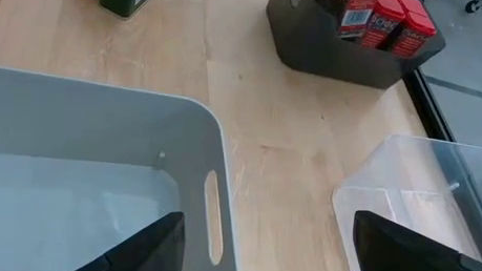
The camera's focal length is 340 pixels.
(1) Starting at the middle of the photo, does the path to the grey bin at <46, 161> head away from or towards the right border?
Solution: Away from
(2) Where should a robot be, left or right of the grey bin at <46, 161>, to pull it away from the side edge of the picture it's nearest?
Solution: Right
